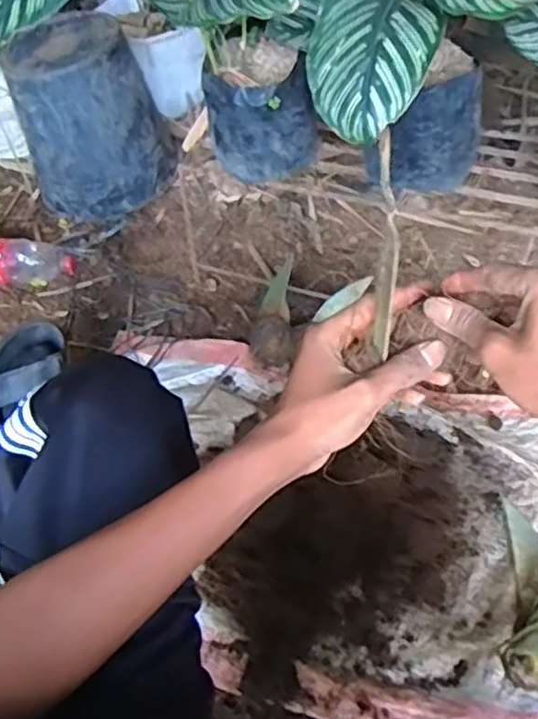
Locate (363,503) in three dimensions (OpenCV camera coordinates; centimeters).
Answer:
(11.0, 17.0, 84.5)

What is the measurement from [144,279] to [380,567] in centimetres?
70.9

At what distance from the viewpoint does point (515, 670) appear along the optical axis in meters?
0.82

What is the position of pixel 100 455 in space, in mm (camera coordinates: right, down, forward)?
(-117, 67, 479)

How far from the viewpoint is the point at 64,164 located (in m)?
1.34

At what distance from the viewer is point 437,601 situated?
0.88m

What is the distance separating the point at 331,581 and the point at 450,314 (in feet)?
1.59

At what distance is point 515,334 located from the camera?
42.5 cm

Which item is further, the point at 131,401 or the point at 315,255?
the point at 315,255

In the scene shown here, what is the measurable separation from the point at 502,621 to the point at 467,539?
105 millimetres

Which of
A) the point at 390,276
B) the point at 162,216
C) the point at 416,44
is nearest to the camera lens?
the point at 390,276

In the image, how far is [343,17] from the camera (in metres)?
0.74

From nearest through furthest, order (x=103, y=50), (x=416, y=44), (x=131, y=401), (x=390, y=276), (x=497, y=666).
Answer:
(x=390, y=276)
(x=131, y=401)
(x=416, y=44)
(x=497, y=666)
(x=103, y=50)

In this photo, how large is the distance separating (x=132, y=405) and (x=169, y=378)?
62.4 cm

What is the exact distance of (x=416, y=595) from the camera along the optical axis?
87.5 cm

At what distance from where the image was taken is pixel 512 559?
90.7 cm

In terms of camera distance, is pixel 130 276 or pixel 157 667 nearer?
pixel 157 667

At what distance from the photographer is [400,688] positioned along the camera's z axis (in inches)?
32.02

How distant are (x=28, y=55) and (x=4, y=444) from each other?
3.678 ft

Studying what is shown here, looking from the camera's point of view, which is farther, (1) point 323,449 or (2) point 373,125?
(2) point 373,125

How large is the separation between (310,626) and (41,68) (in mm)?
1092

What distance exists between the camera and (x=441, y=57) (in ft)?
3.08

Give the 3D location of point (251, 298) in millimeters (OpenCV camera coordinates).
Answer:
(-33, -115, 1287)
